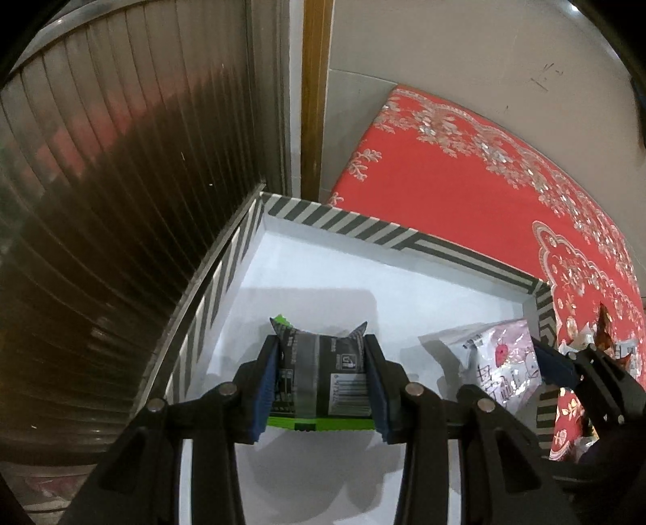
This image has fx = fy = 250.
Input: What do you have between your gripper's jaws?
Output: A dark grey and green packet
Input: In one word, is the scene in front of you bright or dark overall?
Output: Bright
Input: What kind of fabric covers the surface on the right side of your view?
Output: Red cloth with a pale floral pattern
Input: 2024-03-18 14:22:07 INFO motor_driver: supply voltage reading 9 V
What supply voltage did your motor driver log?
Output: 9 V
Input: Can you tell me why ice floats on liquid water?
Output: Ice floats because it is less dense than liquid water.
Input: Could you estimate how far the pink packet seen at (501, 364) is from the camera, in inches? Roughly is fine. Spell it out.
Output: four inches
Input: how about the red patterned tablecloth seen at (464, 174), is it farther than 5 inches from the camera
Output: yep
